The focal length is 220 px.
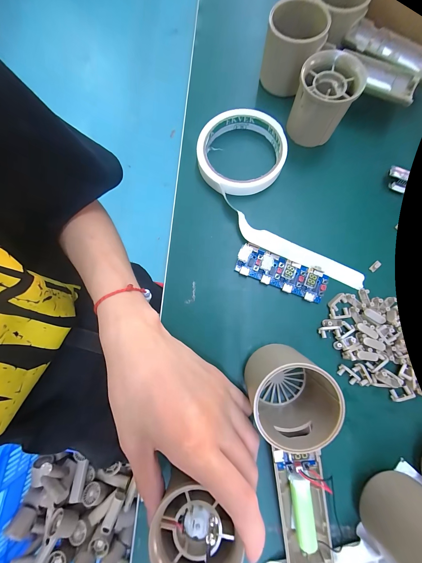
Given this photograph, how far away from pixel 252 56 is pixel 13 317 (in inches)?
18.50

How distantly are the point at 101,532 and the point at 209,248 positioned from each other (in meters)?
0.904

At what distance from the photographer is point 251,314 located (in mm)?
208

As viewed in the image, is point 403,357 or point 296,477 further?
point 403,357

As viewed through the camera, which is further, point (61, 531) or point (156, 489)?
point (61, 531)

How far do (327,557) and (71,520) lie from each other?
841mm

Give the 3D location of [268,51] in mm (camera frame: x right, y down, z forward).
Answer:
(59, -233, 219)

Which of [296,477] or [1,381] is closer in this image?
[296,477]

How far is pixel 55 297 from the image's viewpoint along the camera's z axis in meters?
0.215

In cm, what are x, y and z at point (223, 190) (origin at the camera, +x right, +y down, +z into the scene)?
(1.3, -9.5, 22.7)

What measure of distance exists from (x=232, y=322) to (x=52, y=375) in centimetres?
23.2

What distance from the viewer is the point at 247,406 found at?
17.8cm

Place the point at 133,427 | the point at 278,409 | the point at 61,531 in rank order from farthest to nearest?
1. the point at 61,531
2. the point at 278,409
3. the point at 133,427

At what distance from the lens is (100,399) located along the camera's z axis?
284 mm

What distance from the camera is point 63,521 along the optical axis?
0.617 metres

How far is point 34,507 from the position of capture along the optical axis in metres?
0.622

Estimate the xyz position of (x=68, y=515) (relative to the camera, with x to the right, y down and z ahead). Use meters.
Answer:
(-0.416, 0.681, 0.630)

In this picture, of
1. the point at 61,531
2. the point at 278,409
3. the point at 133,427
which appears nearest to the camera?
the point at 133,427

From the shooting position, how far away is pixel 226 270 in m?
0.216

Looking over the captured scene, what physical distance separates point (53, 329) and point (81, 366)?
0.231 feet

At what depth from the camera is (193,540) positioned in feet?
0.461

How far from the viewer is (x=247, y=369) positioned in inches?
7.76

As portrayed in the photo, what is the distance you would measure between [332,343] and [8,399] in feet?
0.998
